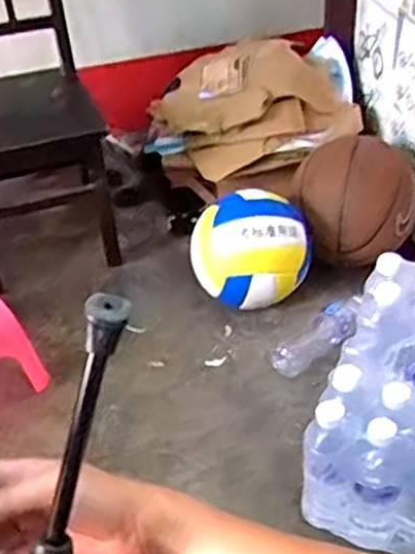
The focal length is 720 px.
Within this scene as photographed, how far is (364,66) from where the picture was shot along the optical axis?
1.52 m

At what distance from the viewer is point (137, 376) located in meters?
1.22

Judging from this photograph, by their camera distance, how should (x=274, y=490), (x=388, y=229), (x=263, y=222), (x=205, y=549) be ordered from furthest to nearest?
1. (x=388, y=229)
2. (x=263, y=222)
3. (x=274, y=490)
4. (x=205, y=549)

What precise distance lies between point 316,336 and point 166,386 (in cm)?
27.3

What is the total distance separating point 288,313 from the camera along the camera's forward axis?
1.33 m

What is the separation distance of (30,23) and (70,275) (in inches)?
19.54

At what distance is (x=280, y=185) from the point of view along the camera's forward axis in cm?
150.7

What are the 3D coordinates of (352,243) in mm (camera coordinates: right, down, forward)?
(261, -57, 1323)

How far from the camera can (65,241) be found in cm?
146.8

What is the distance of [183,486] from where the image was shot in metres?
1.05

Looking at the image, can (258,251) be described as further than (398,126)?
No

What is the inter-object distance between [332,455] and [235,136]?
770 millimetres

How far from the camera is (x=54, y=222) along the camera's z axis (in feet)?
4.71

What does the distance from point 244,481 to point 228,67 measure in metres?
0.90

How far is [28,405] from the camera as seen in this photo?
119.2 cm

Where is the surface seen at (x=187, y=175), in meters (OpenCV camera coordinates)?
(-0.042, -0.207, 1.526)

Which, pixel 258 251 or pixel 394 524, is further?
pixel 258 251

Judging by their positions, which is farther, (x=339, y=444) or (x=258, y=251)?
(x=258, y=251)

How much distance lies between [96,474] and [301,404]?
27.97 inches

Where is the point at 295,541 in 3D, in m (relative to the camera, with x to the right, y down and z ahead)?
(0.053, 0.161, 0.427)

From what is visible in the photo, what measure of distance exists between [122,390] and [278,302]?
1.082ft

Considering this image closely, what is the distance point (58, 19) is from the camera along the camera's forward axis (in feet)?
4.64

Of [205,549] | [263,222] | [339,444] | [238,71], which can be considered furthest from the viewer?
[238,71]
